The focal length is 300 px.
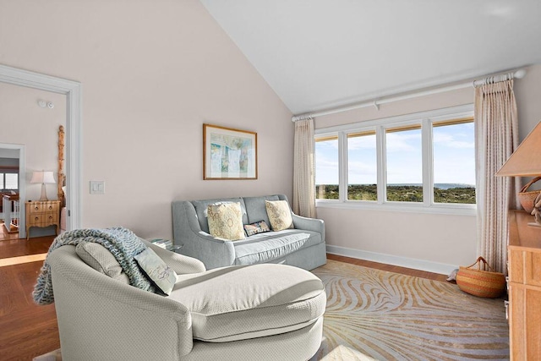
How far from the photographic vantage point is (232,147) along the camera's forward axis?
399cm

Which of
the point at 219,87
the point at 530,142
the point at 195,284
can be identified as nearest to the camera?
the point at 530,142

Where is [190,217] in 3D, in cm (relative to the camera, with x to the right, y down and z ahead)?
(-84, 39, 318)

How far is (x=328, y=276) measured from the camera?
3.43 m

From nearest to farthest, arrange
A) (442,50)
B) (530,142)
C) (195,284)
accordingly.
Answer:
(530,142)
(195,284)
(442,50)

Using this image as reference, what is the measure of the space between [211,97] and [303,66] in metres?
1.29

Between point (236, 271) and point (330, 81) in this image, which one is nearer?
point (236, 271)

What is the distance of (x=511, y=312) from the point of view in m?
1.41

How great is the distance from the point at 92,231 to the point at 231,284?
0.82 m

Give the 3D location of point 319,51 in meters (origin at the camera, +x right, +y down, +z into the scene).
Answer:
(0.60, -1.58, 3.71)

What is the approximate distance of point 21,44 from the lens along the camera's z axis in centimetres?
235

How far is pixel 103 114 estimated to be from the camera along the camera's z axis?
2.80 metres

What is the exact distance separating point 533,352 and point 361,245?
2.83 meters

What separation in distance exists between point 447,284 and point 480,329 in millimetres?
979

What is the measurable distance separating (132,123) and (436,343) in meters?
3.15

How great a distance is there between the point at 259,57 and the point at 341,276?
3034 mm

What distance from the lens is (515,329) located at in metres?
1.41

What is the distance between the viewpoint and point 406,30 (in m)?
3.07

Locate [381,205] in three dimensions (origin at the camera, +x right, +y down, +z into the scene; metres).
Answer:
(1.50, 0.33, 4.05)

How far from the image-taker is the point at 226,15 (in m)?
3.72

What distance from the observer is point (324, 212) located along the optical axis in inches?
180

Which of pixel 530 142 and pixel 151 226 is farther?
pixel 151 226

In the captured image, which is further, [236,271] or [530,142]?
[236,271]
